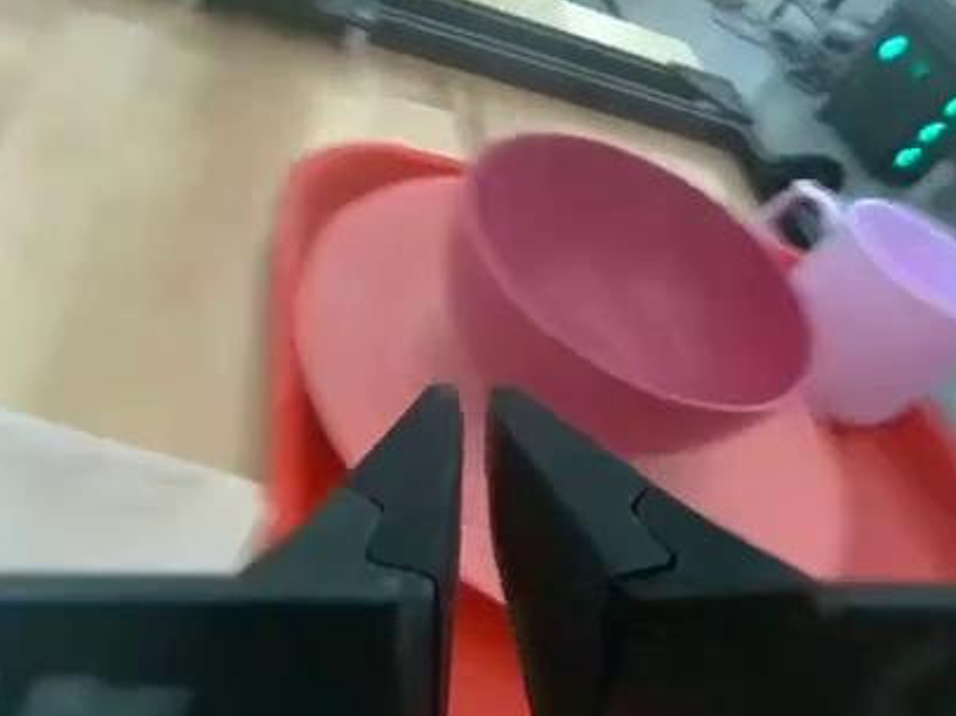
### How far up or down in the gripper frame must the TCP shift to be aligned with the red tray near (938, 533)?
Offset is 6.9 inches down.

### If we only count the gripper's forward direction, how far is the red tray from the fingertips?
8.2 inches more.

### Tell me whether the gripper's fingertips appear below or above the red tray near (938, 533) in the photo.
In the photo, the gripper's fingertips are above the red tray near (938, 533).

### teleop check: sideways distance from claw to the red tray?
Close to 9.9 inches right.

